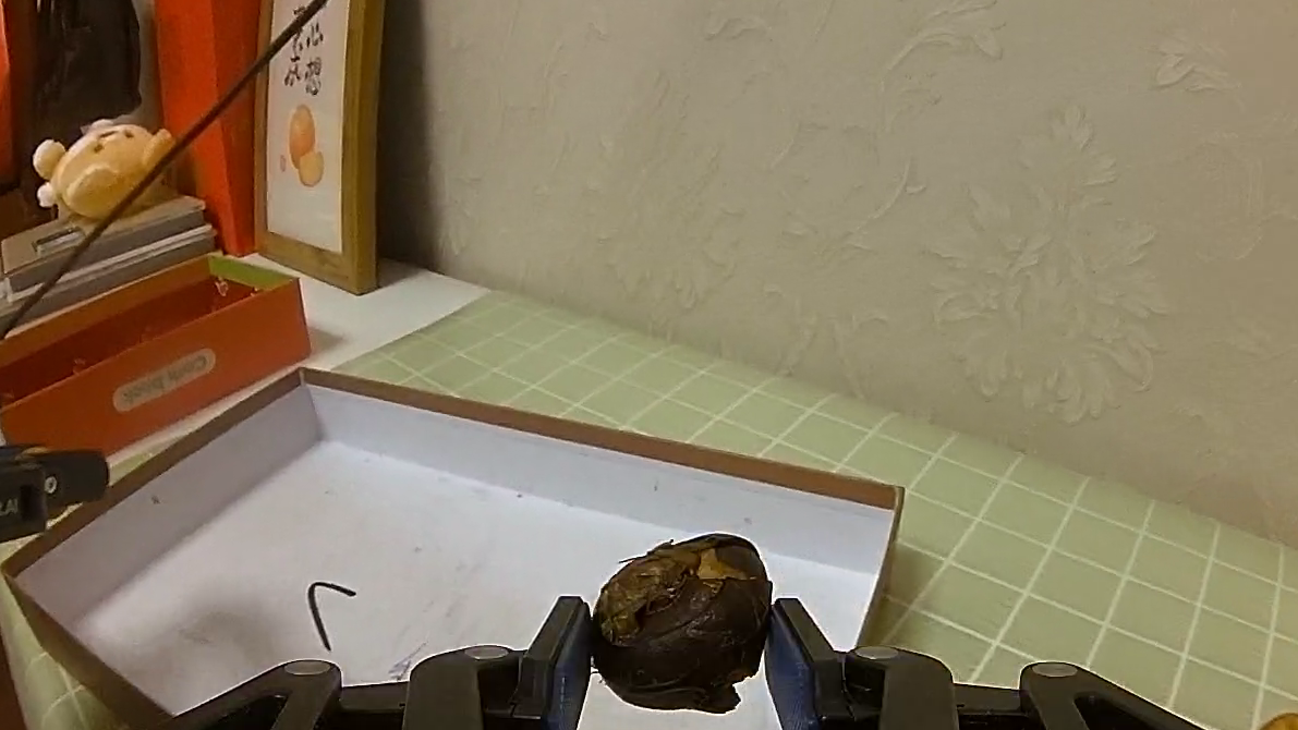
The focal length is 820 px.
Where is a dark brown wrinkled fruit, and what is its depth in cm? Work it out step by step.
Pixel: (682, 615)
Edge pixels: (594, 616), (768, 626)
Apparent size = sqrt((768 - 594)**2 + (626 - 616)**2) = 174 px
Real size ~ 3.0 cm
Distance = focal length * real size / apparent size = 820 * 3.0 / 174 = 14.1 cm
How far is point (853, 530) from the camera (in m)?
0.327
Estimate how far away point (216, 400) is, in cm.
50.8
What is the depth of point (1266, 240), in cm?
31.3
